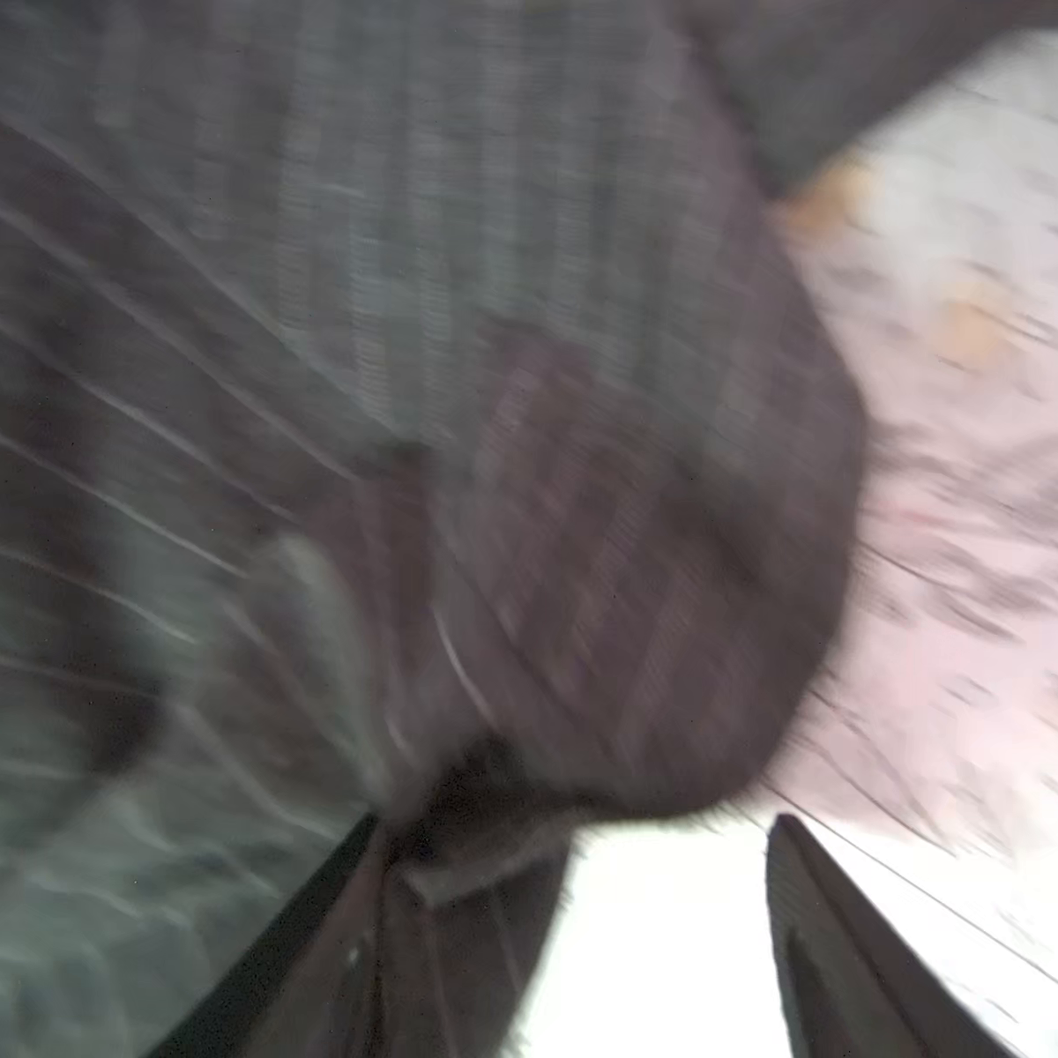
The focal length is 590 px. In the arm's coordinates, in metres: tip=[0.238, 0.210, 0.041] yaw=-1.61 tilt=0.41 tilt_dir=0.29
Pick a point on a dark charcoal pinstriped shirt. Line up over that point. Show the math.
Dark charcoal pinstriped shirt: at (227, 317)
Going straight down, the gripper lands at: (593, 760)
Gap right in the picture ≈ -0.050 m
Gap up in the picture ≈ 0.078 m
Picture right, in the arm's axes = (cos(yaw), sin(yaw)) = (cos(-1.61), sin(-1.61)) = (-0.039, -0.999)
Picture up, in the arm's axes = (-sin(yaw), cos(yaw)) = (0.999, -0.039)
Move = gap right × picture right + gap up × picture up = -0.050 × (-0.039, -0.999) + 0.078 × (0.999, -0.039) = (0.080, 0.047) m
Target = tip + move = (0.238, 0.210) + (0.080, 0.047) = (0.318, 0.257) m
Distance to move = √(0.080² + 0.047²) = 0.093 m
Lined up before the move (within 0.02 m)? 0.093 ≥ 0.02, so no
